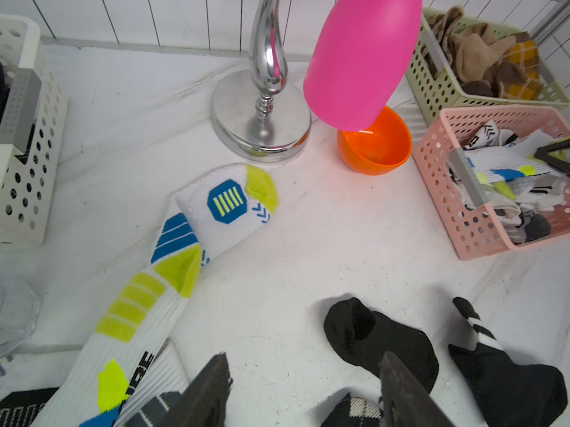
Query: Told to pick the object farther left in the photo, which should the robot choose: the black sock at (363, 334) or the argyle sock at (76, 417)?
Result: the argyle sock
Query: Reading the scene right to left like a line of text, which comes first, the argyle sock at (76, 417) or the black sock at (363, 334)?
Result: the black sock
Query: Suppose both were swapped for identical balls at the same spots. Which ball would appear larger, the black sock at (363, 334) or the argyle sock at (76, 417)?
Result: the argyle sock
